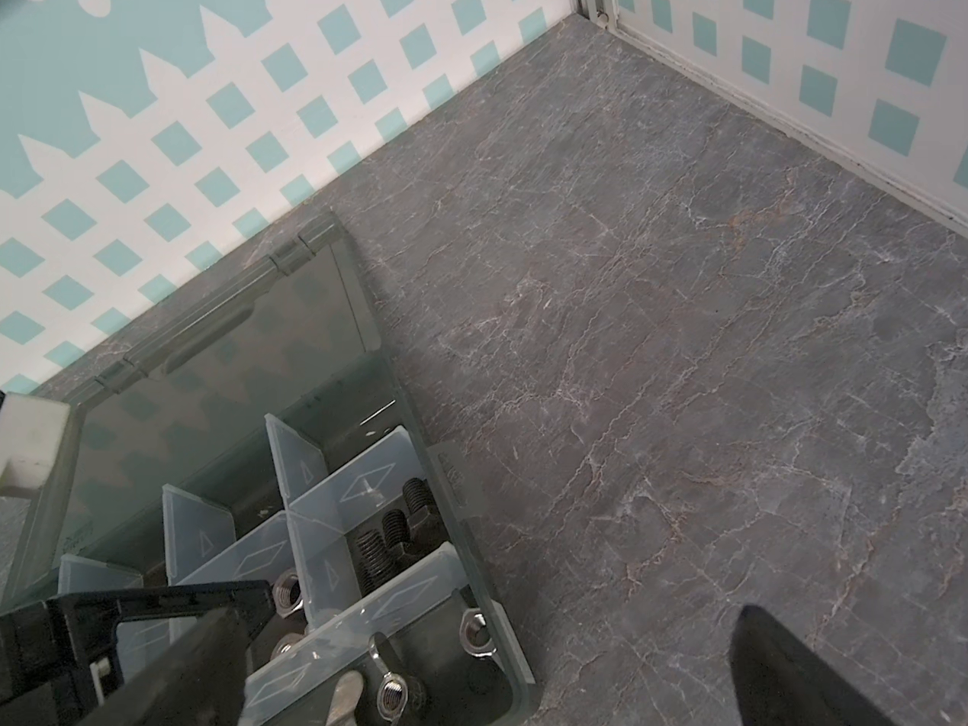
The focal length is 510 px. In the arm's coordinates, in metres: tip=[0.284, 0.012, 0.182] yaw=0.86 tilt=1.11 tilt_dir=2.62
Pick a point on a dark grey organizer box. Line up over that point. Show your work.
Dark grey organizer box: at (274, 350)
Where the gripper would land: (624, 697)
Error right in the picture ≈ -0.244 m
Error up in the picture ≈ 0.231 m
Picture right, in the arm's axes = (cos(yaw), sin(yaw)) = (cos(0.86), sin(0.86)) = (0.652, 0.758)
Picture up, in the arm's axes = (-sin(yaw), cos(yaw)) = (-0.758, 0.652)
Move = error right × picture right + error up × picture up = -0.244 × (0.652, 0.758) + 0.231 × (-0.758, 0.652) = (-0.334, -0.034) m
Goal = tip + move = (0.284, 0.012) + (-0.334, -0.034) = (-0.050, -0.022) m
Distance to move = √((-0.334)² + (-0.034)²) = 0.336 m
Lined up before the move (within 0.02 m)? 0.336 ≥ 0.02, so no
